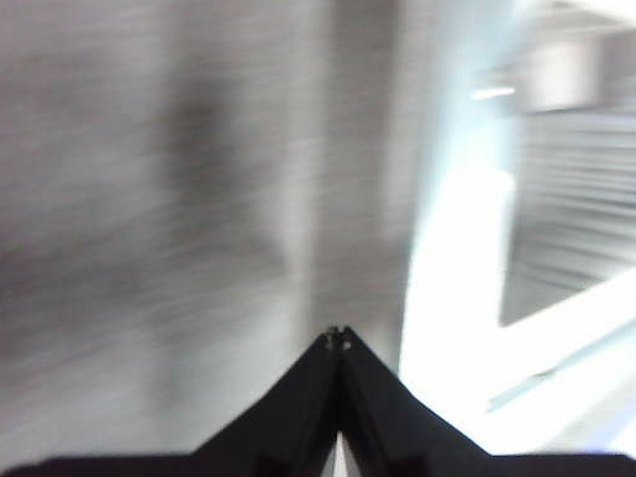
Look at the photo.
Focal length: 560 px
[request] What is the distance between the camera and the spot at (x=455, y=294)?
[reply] Relative to the camera, the spot at (x=455, y=294) sits at a depth of 199 millimeters.
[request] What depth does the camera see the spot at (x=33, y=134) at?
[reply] In this image, the depth of the spot at (x=33, y=134) is roughly 105 millimeters.
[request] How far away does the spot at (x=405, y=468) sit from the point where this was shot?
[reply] The estimated depth of the spot at (x=405, y=468) from the camera is 63 millimeters.
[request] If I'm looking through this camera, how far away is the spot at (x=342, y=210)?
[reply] Seen from the camera, the spot at (x=342, y=210) lies at a depth of 157 millimeters.
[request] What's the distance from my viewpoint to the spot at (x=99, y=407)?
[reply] In camera coordinates, the spot at (x=99, y=407) has a depth of 124 millimeters.
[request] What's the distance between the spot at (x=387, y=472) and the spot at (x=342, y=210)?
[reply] The distance separating the spot at (x=387, y=472) and the spot at (x=342, y=210) is roughly 93 millimeters.
